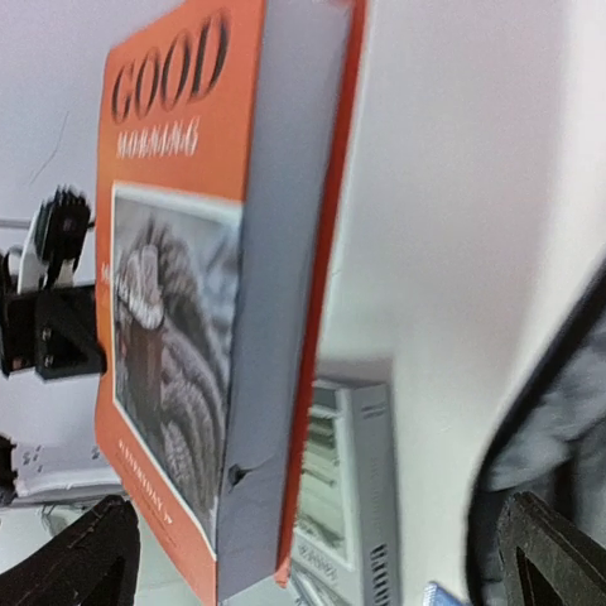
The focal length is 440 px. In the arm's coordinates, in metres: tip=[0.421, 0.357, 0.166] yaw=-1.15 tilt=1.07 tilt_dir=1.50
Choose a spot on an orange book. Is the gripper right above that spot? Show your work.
Orange book: pixel (221, 457)
Spot straight below the gripper: (581, 416)
Error right in the image: about -0.067 m
Error up in the image: about -0.006 m
Image right, in the arm's axes = (cos(yaw), sin(yaw)) = (cos(-1.15), sin(-1.15)) = (0.408, -0.913)
Image up, in the arm's axes = (-sin(yaw), cos(yaw)) = (0.913, 0.408)
Move = error right * image right + error up * image up = -0.067 * (0.408, -0.913) + (-0.006) * (0.913, 0.408) = (-0.033, 0.059) m
Goal = tip + move = (0.421, 0.357) + (-0.033, 0.059) = (0.388, 0.416) m
Length of the move = sqrt((-0.033)^2 + 0.059^2) = 0.068 m
Lined up (within 0.02 m)? 0.068 >= 0.02, so no
